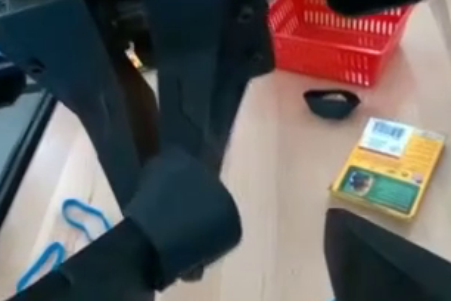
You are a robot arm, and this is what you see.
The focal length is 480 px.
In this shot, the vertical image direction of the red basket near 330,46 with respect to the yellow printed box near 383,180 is up.
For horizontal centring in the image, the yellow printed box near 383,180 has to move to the left.
